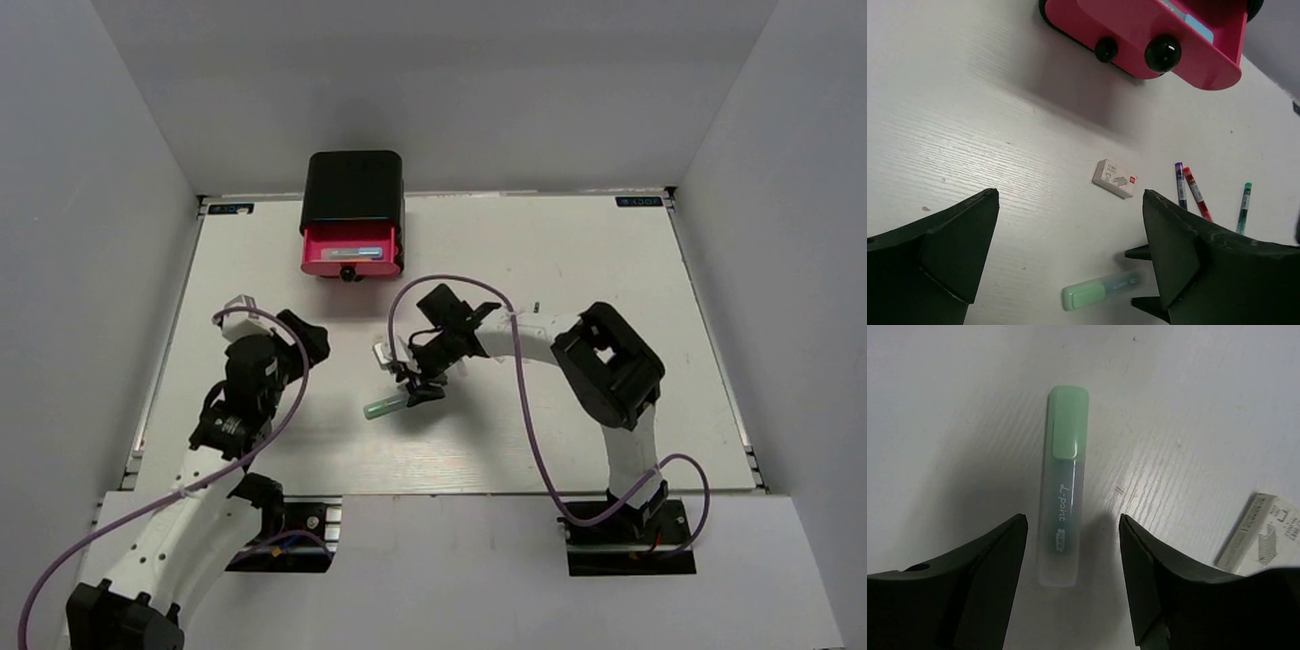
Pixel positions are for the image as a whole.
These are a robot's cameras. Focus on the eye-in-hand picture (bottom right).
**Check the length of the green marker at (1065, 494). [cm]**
11.9 centimetres

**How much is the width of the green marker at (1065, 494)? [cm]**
2.5 centimetres

